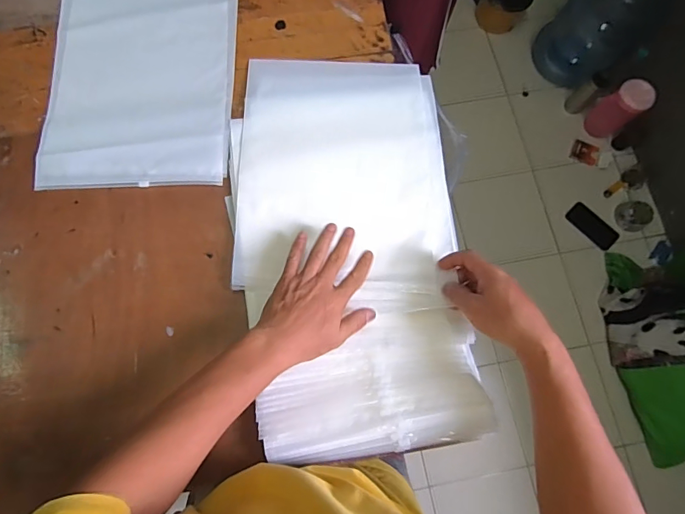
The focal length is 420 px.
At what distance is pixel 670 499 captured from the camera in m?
1.397

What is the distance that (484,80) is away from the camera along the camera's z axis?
167.7 centimetres

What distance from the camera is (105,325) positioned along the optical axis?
49.8cm

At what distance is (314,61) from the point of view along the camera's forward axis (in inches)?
24.89

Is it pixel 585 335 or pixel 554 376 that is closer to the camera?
pixel 554 376

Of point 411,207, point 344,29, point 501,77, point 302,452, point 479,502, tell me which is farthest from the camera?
point 501,77

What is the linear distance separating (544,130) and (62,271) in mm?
1620

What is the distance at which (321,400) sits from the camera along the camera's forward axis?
48.3 centimetres

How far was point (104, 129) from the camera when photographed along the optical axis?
0.545 meters

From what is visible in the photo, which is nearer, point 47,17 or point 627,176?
point 47,17

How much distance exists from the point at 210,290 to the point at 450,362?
0.981 ft

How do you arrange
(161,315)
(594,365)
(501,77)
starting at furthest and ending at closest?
(501,77) → (594,365) → (161,315)

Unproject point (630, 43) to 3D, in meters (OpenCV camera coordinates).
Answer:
(1.032, -0.771, 1.639)

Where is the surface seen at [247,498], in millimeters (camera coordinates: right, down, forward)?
(-86, 218, 374)

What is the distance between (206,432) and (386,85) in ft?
1.664

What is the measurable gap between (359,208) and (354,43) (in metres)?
0.269

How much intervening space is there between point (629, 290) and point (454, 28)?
1180 millimetres

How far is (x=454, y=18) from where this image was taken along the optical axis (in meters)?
1.762

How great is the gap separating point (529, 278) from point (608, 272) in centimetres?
23.6

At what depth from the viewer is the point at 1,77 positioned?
0.567 m

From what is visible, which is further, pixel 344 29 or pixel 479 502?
pixel 479 502

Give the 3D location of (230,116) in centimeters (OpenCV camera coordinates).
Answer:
(-15.7, -19.7, 58.0)

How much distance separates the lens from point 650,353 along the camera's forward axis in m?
1.357
